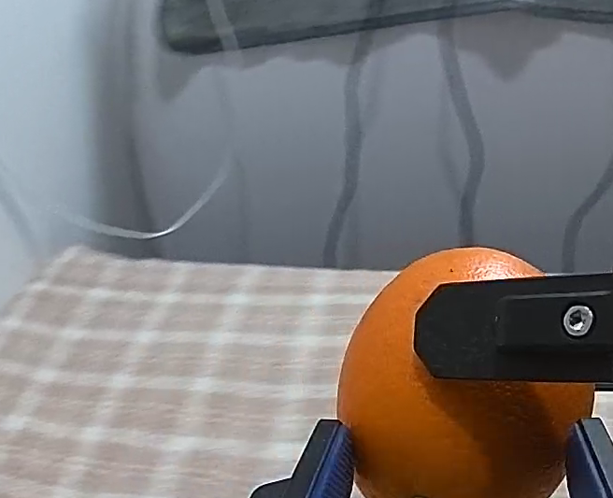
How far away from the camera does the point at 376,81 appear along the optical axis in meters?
0.49

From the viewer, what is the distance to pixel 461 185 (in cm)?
52.4

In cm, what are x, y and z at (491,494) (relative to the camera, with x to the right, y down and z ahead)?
(3.7, 5.1, 10.7)

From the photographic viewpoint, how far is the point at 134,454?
247 mm

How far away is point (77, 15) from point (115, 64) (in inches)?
3.23

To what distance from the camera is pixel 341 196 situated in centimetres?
54.9

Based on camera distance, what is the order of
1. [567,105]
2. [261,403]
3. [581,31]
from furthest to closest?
[567,105], [581,31], [261,403]

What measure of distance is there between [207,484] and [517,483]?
15.9cm

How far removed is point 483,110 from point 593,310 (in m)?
0.45

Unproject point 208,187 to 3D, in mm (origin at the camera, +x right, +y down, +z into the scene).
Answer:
(-98, -61, 565)

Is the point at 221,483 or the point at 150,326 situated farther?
the point at 150,326

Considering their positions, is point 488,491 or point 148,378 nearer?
point 488,491

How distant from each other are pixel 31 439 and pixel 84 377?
1.95 inches

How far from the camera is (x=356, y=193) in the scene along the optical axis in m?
0.55

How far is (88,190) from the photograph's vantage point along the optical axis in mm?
482

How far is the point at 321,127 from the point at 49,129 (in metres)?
0.24

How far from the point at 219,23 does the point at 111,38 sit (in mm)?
107

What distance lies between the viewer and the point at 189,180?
0.56 m

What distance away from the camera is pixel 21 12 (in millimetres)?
353

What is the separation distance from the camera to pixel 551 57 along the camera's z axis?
450 mm

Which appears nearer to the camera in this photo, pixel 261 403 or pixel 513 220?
pixel 261 403

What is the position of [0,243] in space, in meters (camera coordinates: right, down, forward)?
(-0.218, -0.007, 0.363)

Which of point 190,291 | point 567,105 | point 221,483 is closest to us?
point 221,483
